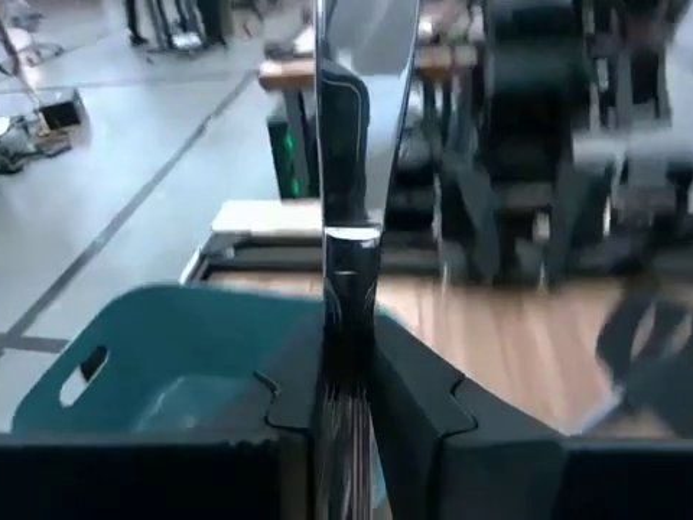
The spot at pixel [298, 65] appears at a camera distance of 201cm.
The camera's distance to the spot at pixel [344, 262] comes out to 9cm.
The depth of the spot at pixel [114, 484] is 3cm.
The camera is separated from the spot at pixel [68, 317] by 175cm.
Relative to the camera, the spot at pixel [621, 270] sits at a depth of 58cm.
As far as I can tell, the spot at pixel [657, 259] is 59cm from the camera.
